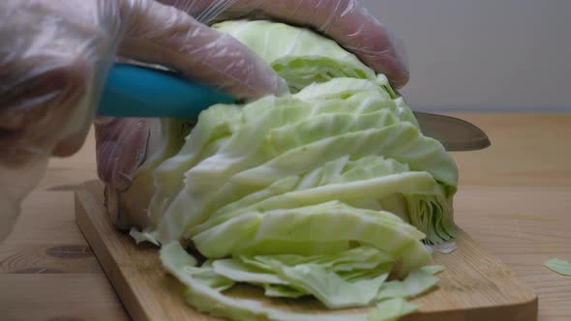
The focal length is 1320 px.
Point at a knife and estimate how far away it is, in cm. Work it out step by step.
Pixel: (198, 98)
Endpoints: (105, 86), (486, 135)
Size in the image = √((486 - 105)² + (135 - 86)²) = 384 px
True size ≈ 25.0 cm
Distance = focal length · true size / size in the image = 1320 · 25.0 / 384 = 85.9 cm
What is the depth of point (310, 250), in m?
0.834
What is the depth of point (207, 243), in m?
0.843
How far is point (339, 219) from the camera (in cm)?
82.1
